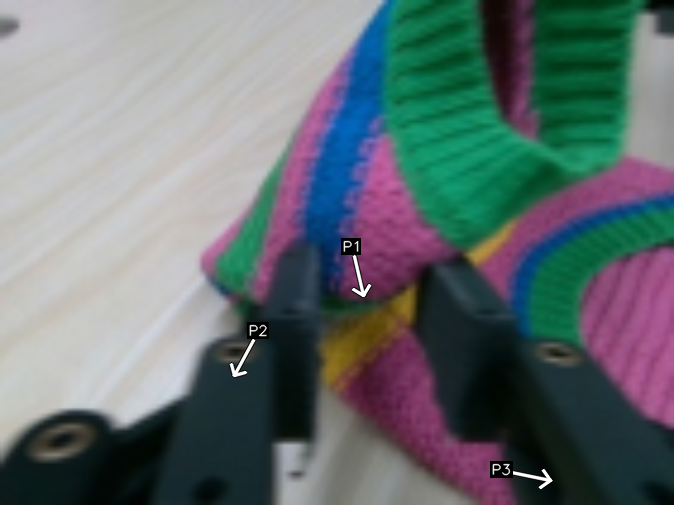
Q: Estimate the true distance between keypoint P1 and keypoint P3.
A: 47 mm.
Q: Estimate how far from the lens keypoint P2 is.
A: 64 mm.
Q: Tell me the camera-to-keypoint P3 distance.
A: 63 mm.
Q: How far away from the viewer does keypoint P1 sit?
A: 97 mm.
